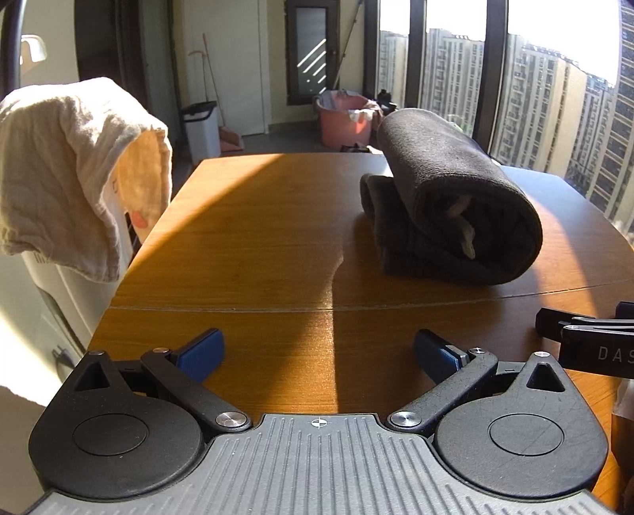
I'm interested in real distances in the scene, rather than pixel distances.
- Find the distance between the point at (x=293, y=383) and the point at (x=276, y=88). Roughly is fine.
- 100 inches.
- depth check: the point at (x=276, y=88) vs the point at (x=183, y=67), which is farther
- The point at (x=276, y=88).
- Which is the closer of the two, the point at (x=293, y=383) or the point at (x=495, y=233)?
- The point at (x=293, y=383).
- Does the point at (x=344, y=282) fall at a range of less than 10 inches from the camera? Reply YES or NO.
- YES.
